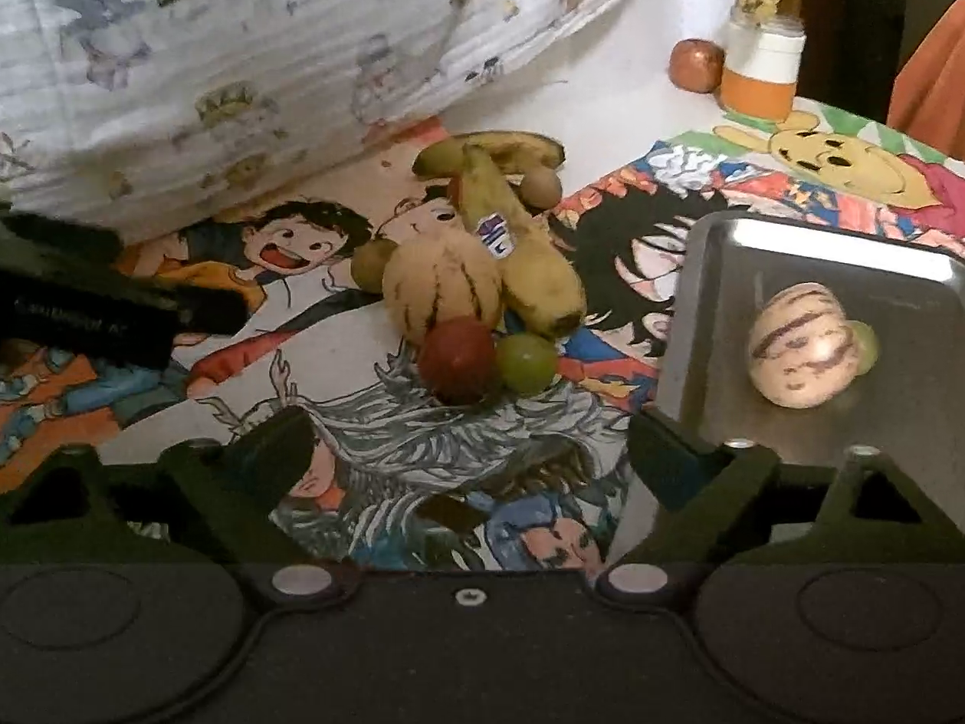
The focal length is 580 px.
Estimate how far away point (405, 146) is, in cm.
41.6
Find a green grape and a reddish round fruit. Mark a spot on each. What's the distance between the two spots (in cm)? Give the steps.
Green grape: at (526, 358), depth ≈ 22.6 cm
Reddish round fruit: at (457, 365), depth ≈ 21.8 cm
Gap across the image ≈ 2.7 cm
Depth gap = 22.6 - 21.8 = 0.8 cm
Straight-line distance = sqrt(gap across the image^2 + depth gap^2) = sqrt(2.7^2 + 0.8^2) = 2.8 cm
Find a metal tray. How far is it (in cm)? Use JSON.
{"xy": [947, 399], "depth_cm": 20.0}
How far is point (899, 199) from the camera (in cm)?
37.1
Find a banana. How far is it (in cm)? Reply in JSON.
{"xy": [543, 289], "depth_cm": 24.4}
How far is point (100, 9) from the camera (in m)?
0.226
